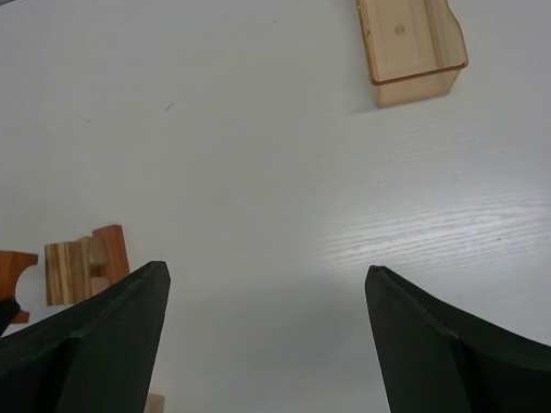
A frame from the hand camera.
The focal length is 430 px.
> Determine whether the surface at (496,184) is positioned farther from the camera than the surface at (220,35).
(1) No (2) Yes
(1)
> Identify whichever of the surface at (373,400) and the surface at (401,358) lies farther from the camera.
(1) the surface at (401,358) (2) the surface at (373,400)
(2)
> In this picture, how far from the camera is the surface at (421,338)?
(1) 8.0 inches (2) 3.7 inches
(2)
